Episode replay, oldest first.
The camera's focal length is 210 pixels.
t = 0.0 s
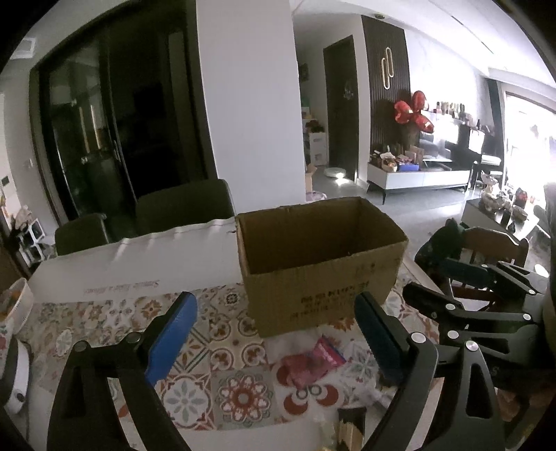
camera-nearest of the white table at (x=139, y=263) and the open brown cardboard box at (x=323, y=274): open brown cardboard box
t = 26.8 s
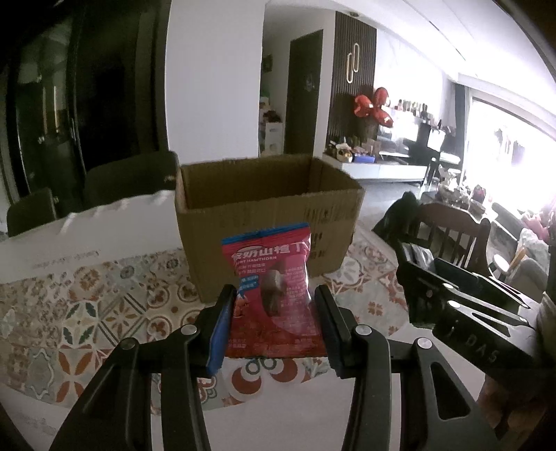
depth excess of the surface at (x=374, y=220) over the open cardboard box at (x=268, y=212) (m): 1.746
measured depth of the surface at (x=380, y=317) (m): 0.265
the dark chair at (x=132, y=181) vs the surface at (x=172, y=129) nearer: dark chair at (x=132, y=181)
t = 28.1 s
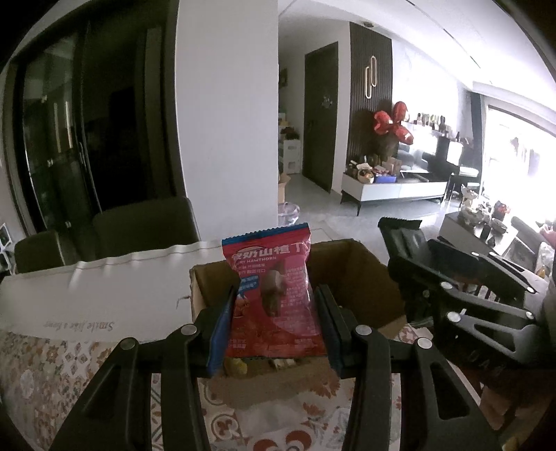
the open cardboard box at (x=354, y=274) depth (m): 0.308
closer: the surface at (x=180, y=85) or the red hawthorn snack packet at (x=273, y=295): red hawthorn snack packet at (x=273, y=295)
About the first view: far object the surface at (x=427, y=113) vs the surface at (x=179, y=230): surface at (x=427, y=113)
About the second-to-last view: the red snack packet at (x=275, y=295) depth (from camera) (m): 0.105
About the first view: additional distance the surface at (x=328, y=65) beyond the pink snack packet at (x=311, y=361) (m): 2.176
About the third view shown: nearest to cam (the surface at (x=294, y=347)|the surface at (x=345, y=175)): surface at (x=294, y=347)
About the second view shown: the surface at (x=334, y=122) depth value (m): 2.219
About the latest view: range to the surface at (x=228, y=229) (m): 1.433
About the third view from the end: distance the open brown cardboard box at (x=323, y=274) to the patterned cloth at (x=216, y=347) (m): 0.214
